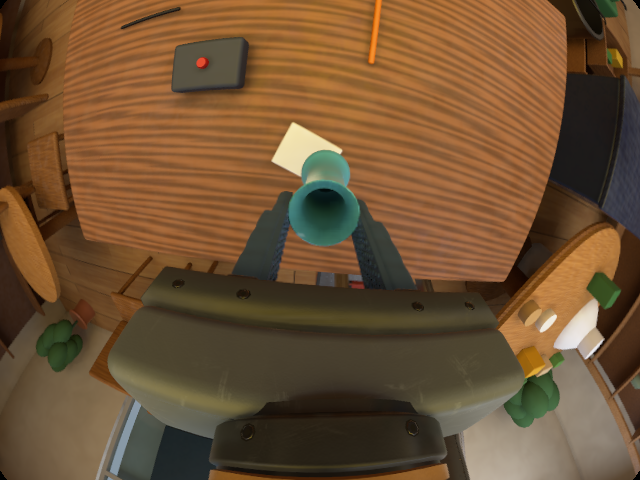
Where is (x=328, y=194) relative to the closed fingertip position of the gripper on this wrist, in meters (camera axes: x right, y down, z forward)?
(0.008, -0.024, 0.061)

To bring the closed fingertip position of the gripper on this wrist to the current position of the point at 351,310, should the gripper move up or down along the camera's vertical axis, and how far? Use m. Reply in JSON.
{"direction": "down", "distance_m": 0.050}

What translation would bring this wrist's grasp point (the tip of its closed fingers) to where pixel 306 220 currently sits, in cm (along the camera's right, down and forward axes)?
(-1.2, 1.3, -2.0)

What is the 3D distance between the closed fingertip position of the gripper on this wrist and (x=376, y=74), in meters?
0.293

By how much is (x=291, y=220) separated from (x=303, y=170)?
0.124 m

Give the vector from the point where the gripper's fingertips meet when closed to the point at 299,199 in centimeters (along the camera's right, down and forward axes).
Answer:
(-1.6, -0.1, -3.6)

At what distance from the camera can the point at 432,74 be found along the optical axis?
1.042 ft

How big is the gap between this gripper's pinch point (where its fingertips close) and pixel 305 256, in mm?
301

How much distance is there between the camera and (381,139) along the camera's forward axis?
38.2cm

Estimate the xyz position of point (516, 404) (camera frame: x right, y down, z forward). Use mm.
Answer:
(1880, 1574, 1318)

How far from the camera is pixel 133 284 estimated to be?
5.250 ft

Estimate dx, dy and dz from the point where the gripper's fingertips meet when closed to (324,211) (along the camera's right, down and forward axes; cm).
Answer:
(0.3, 0.1, 1.5)

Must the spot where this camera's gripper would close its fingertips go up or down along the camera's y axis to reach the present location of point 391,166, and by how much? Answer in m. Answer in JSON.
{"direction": "up", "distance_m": 0.106}

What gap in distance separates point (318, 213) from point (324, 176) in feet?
0.120

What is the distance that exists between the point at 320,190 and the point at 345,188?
0.454 ft

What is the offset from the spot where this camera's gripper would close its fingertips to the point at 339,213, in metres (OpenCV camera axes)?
(0.015, 0.006, -0.005)

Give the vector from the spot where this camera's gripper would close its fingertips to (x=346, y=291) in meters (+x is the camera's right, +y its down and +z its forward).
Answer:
(0.008, 0.046, -0.127)

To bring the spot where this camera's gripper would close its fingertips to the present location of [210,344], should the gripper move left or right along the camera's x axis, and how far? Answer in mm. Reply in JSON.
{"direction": "left", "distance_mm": 29}

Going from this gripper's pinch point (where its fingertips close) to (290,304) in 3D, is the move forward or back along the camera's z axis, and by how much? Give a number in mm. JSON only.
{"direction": "back", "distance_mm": 136}

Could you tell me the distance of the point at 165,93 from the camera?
0.323m
